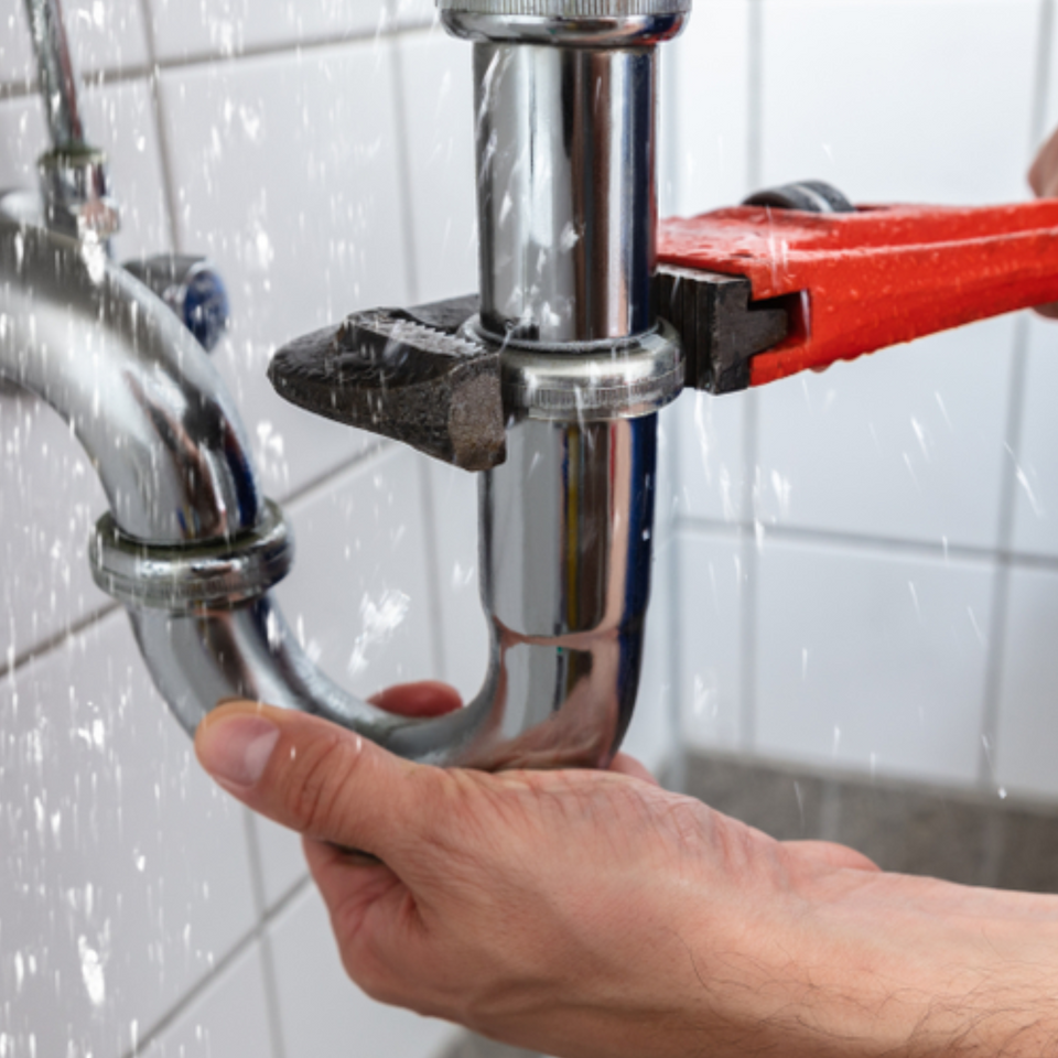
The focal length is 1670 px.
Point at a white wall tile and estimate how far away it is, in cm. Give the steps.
Pixel: (292, 220)
Edge pixels: (288, 55), (297, 487)
Apparent span = sqrt((297 - 288)^2 + (487 - 55)^2) = 432 px
Physical span: about 13.6 cm
Distance from the camera = focal length * physical span / apparent span = 1670 * 13.6 / 432 = 52.6 cm
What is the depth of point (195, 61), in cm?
47.2
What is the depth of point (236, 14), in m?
0.487
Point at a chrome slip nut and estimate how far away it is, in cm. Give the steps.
Pixel: (591, 377)
Edge pixels: (501, 377), (683, 375)
Apparent span = sqrt((683 - 501)^2 + (377 - 375)^2) = 182 px
Physical span: about 3.7 cm
Distance from the camera = focal length * physical span / apparent span = 1670 * 3.7 / 182 = 34.0 cm
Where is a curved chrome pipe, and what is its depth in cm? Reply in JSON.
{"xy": [214, 481], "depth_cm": 35.4}
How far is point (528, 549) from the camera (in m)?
0.361
